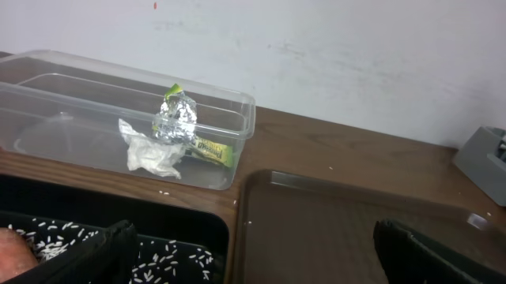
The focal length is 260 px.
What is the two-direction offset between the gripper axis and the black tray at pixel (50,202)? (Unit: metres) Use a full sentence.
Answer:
The in-plane displacement from the gripper axis to the black tray at pixel (50,202) amounts to 0.201 m left and 0.091 m down.
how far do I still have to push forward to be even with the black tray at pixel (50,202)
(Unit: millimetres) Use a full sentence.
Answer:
Counting only the direction the gripper points, the black tray at pixel (50,202) is ahead of the jaw tips by 127 mm.
